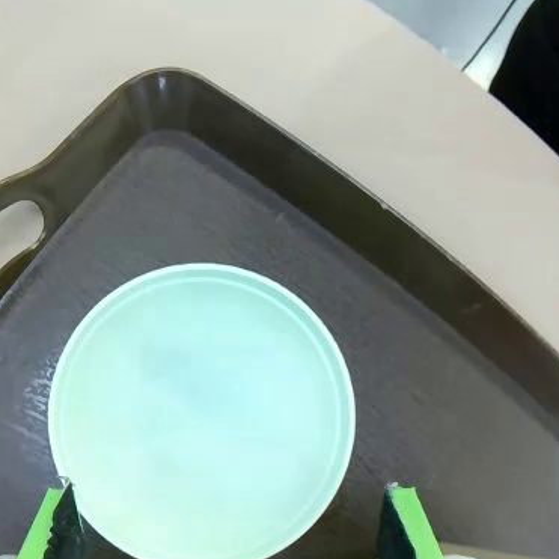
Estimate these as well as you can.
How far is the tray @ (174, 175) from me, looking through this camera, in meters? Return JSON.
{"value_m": 0.264}
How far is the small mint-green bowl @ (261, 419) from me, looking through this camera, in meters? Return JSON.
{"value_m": 0.219}
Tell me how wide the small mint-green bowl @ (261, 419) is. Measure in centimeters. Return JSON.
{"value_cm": 11.2}
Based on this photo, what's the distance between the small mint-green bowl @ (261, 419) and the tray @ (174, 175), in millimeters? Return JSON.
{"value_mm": 130}
